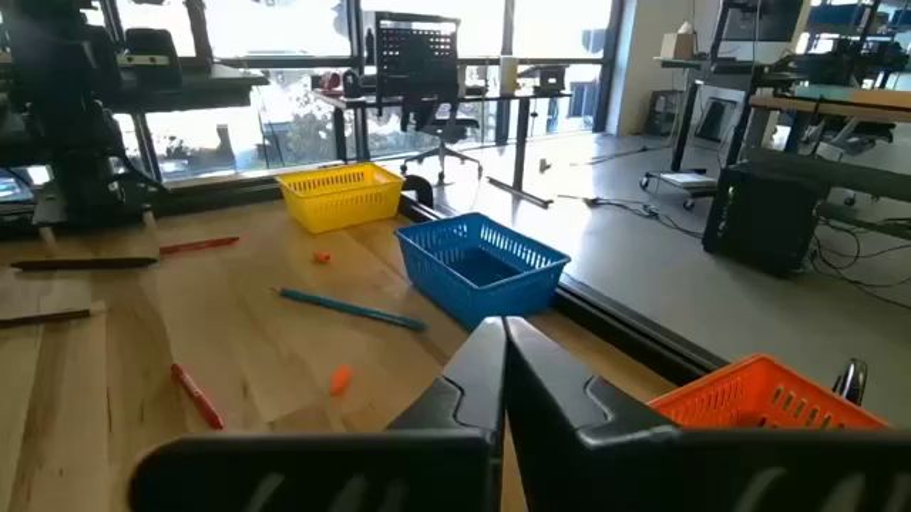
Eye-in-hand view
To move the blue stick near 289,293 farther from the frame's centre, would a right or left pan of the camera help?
right
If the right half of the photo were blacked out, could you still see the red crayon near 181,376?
yes
